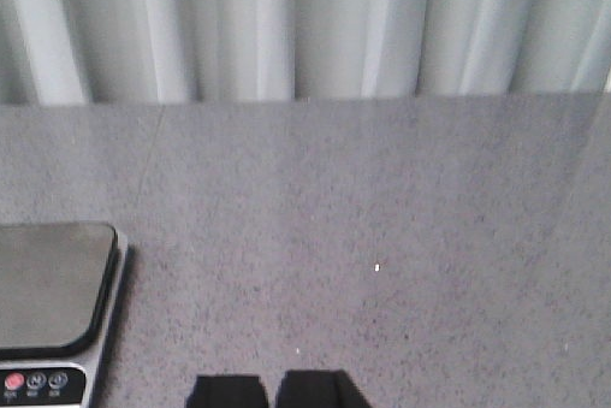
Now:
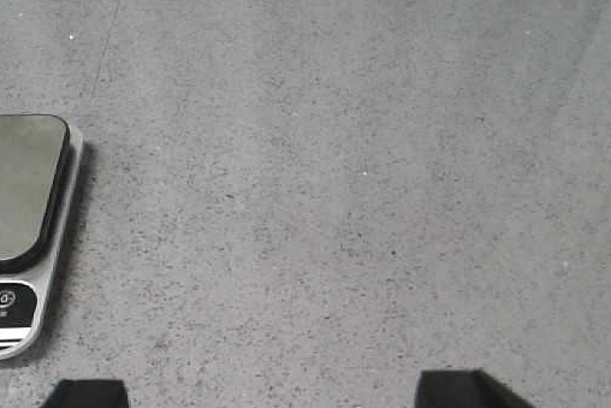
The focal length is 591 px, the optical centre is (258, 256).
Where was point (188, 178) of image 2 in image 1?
[218, 274]
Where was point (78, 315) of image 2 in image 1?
[121, 395]
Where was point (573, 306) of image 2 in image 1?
[575, 384]
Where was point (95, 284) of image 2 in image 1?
[136, 368]
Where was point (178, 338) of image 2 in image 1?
out of view
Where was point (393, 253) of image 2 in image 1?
[406, 337]
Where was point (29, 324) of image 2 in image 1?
[79, 402]
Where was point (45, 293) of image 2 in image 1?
[93, 374]
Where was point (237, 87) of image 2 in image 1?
[261, 195]
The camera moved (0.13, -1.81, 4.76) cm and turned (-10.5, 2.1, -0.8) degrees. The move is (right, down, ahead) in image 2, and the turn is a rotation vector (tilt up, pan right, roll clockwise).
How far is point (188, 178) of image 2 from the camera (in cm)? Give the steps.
In image 1: (218, 274)
Lens distortion: small
With the camera's turn undone = (218, 274) rotated by (10.5, -2.1, 0.8) degrees = (196, 164)
Disparity in y = 164 - 178 = -14 px
Pixels from centre = 164 - 256 = -92 px
Depth = (focal length * move down - pixels from centre * move ahead) / disparity = (591 * (-1.81) - (-92) * 4.76) / (-14) = (-1069.71 - (-437.92)) / (-14) = -631.79 / (-14) = 45.1 cm
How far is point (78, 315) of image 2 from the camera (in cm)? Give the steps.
In image 1: (121, 395)
Lens distortion: small
With the camera's turn undone = (121, 395) rotated by (10.5, -2.1, 0.8) degrees = (101, 283)
Disparity in y = 283 - 315 = -32 px
Pixels from centre = 283 - 256 = 27 px
Depth = (focal length * move down - pixels from centre * move ahead) / disparity = (591 * (-1.81) - 27 * 4.76) / (-32) = (-1069.71 - 128.52) / (-32) = -1198.23 / (-32) = 37.4 cm
